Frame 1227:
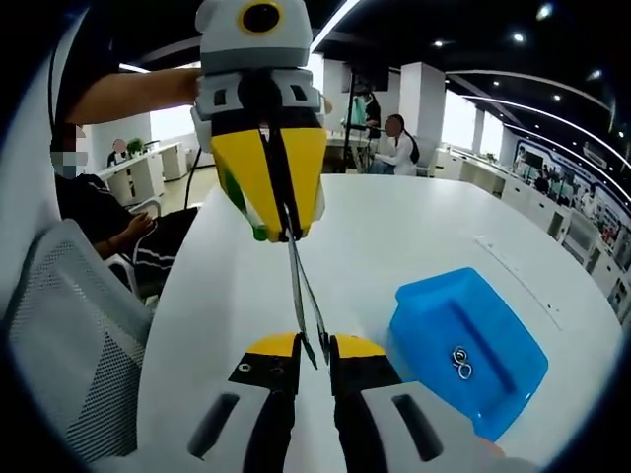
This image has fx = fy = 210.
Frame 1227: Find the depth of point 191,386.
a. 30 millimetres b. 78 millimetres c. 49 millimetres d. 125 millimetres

d

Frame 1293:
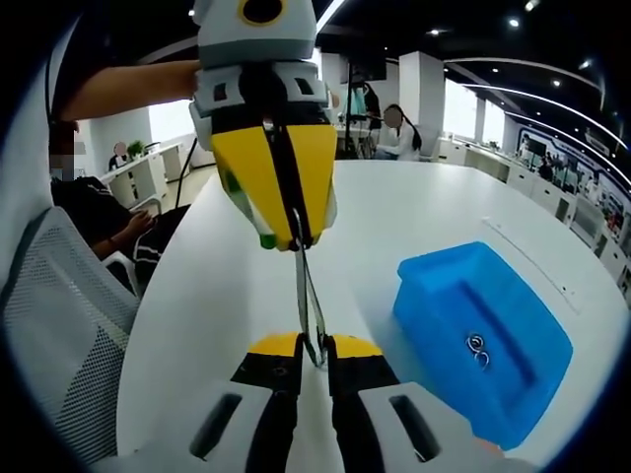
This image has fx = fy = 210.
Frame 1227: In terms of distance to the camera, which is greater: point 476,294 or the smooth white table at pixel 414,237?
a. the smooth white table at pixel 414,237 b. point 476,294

a

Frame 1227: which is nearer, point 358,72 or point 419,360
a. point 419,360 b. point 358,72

a

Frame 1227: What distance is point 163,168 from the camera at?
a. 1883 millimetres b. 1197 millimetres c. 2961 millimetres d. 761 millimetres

c

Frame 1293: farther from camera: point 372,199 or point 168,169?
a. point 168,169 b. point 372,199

a

